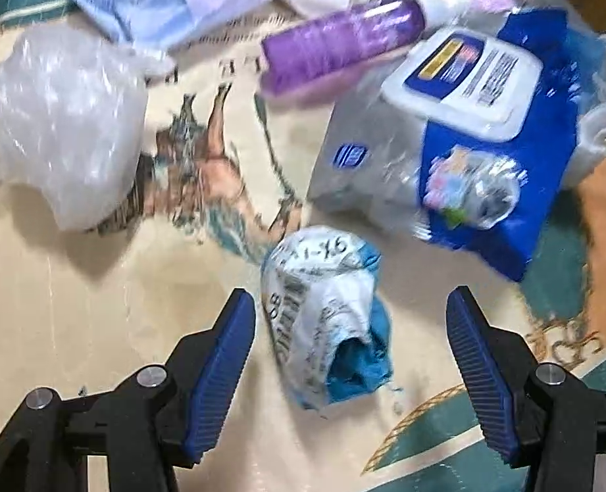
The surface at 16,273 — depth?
15.6cm
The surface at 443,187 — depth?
13.2cm
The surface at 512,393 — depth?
7.2cm
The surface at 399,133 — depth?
14.8cm
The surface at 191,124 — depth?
19.8cm
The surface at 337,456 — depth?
14.2cm
